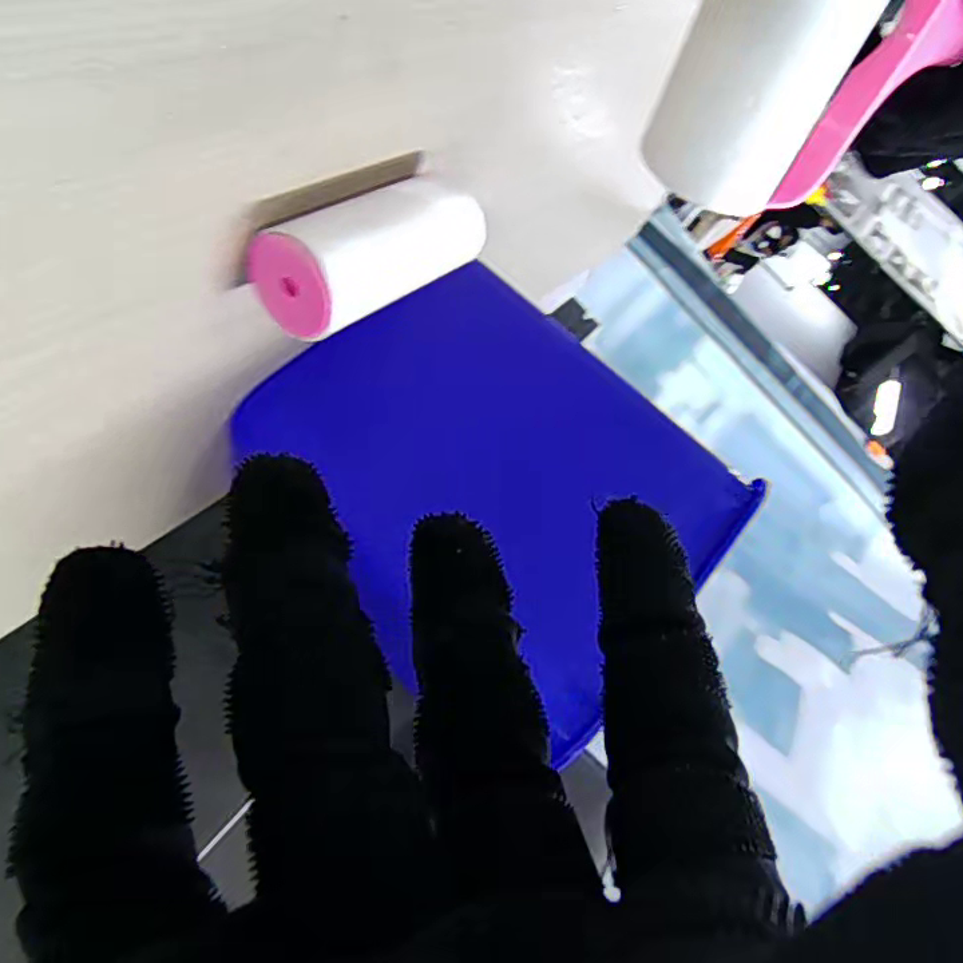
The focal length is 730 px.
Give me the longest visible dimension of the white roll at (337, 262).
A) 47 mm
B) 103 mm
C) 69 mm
B
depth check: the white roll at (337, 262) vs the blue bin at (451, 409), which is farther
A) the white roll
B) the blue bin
B
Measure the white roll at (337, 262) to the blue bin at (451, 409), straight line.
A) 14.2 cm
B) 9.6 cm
A
